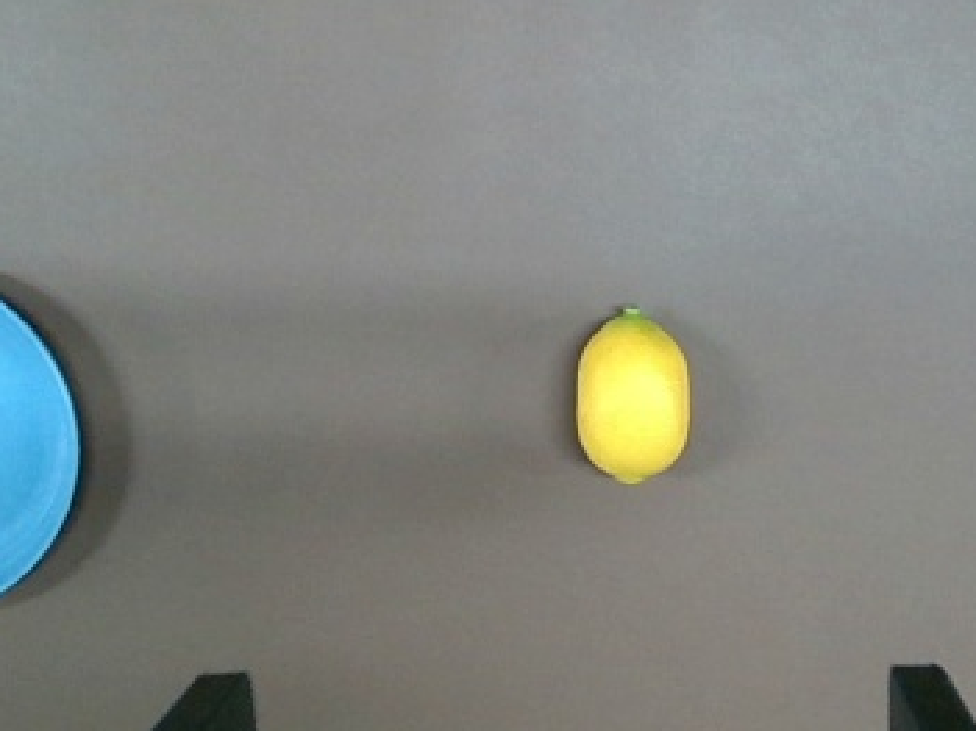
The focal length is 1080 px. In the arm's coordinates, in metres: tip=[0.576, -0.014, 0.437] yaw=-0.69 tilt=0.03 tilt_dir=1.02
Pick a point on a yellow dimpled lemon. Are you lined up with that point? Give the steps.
Yellow dimpled lemon: at (629, 368)
Going straight down, the gripper lands at: (621, 343)
Offset right in the image ≈ 0.004 m
Offset up in the image ≈ -0.011 m
Image right, in the arm's axes = (cos(yaw), sin(yaw)) = (cos(-0.69), sin(-0.69)) = (0.771, -0.637)
Image up, in the arm's axes = (-sin(yaw), cos(yaw)) = (0.637, 0.771)
Move = offset right × image right + offset up × image up = 0.004 × (0.771, -0.637) + (-0.011) × (0.637, 0.771) = (-0.004, -0.011) m
New position = tip + move = (0.576, -0.014) + (-0.004, -0.011) = (0.572, -0.025) m
Distance to move = √((-0.004)² + (-0.011)²) = 0.012 m
Lined up (within 0.02 m)? 0.012 < 0.02, so yes
